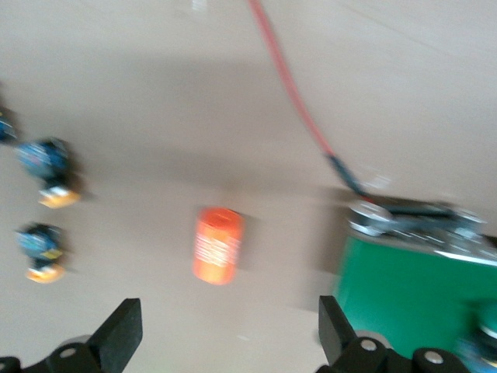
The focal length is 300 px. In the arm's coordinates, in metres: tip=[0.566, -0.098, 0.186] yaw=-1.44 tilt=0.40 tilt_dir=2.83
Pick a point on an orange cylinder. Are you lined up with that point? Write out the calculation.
Orange cylinder: pixel (220, 225)
Where the gripper would land: (271, 170)
Error right in the image ≈ -0.053 m
Error up in the image ≈ -0.053 m
Image right, in the arm's axes = (cos(yaw), sin(yaw)) = (cos(-1.44), sin(-1.44)) = (0.130, -0.991)
Image up, in the arm's axes = (-sin(yaw), cos(yaw)) = (0.991, 0.130)
Move = error right × image right + error up × image up = -0.053 × (0.130, -0.991) + (-0.053) × (0.991, 0.130) = (-0.059, 0.046) m
Target = tip + move = (0.566, -0.098) + (-0.059, 0.046) = (0.507, -0.052) m
Length of the move = √((-0.059)² + 0.046²) = 0.075 m
Lined up (within 0.02 m)? 0.075 ≥ 0.02, so no
